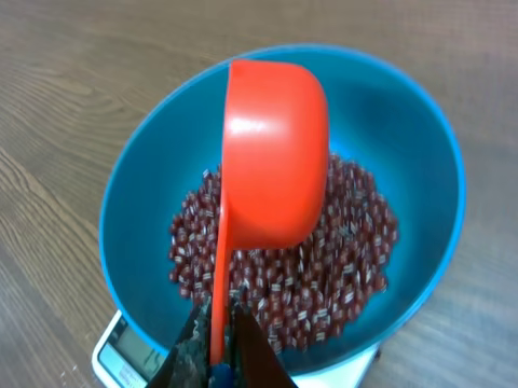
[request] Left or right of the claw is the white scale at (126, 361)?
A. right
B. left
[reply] B
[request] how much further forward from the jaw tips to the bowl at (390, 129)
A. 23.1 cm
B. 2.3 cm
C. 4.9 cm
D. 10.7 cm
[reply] D
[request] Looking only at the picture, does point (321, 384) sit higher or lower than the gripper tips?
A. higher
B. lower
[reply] B
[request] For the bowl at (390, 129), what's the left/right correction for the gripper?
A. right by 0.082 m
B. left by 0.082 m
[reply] A
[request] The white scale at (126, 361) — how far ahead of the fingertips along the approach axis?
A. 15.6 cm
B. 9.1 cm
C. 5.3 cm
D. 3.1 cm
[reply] B
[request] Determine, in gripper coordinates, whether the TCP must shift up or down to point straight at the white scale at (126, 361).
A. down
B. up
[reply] A
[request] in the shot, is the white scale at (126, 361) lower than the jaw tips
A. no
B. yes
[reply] B
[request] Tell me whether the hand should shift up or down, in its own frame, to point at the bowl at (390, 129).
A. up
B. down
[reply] A
